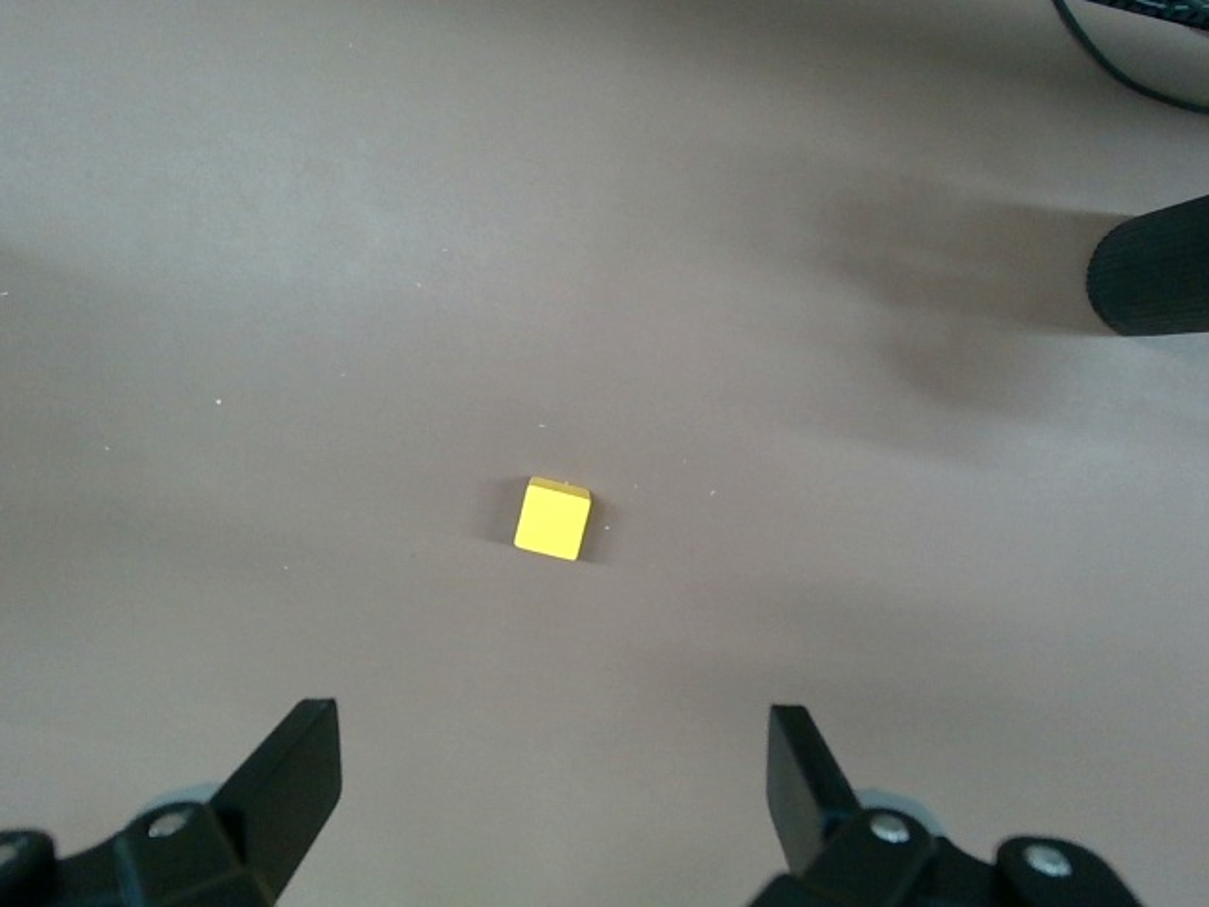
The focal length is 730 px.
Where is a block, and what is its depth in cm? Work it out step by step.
Position in the image: (556, 509)
Endpoints: (544, 554), (562, 483)
Apparent span = sqrt((562 - 544)^2 + (554 - 483)^2) = 73 px
Actual span ≈ 5.7 cm
Distance from the camera = focal length * actual span / apparent span = 730 * 5.7 / 73 = 57.0 cm
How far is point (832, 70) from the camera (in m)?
0.57
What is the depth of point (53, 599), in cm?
61.8
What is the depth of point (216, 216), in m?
0.58
